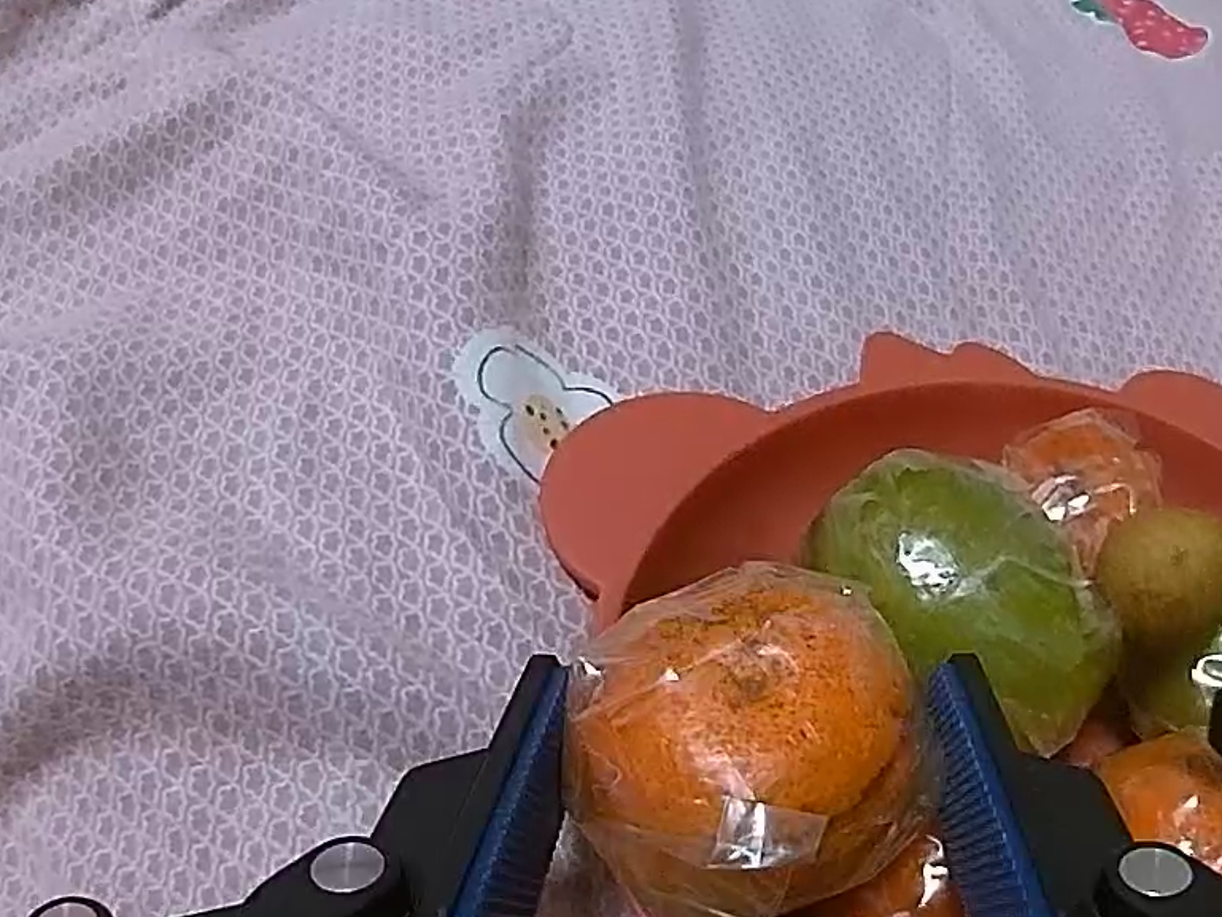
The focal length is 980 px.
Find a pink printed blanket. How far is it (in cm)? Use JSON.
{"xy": [19, 269], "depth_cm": 15.7}
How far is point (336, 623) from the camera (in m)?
0.135
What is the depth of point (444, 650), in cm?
14.0
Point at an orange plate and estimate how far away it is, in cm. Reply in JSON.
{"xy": [665, 491], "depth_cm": 15.8}
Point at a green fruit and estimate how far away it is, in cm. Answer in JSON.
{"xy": [955, 557], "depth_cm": 13.8}
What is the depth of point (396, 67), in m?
0.222
